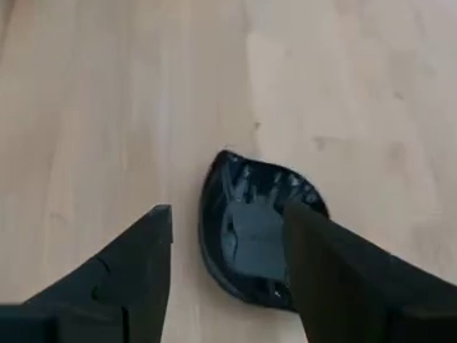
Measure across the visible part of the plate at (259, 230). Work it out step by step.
Physical span ≈ 8.2 cm
Opposite edges: (231, 295), (277, 166)
Span in the image = √((277 - 231)² + (295 - 166)²) = 137 px
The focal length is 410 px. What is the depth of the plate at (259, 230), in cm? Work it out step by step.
Distance from the camera = focal length × physical span / span in the image = 410 × 8.2 / 137 = 24.5 cm
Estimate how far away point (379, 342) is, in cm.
6.2
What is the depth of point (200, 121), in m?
0.30
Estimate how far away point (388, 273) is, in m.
0.07
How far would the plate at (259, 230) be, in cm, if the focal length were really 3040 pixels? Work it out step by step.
Distance from the camera = focal length × physical span / span in the image = 3040 × 8.2 / 137 = 182.0 cm
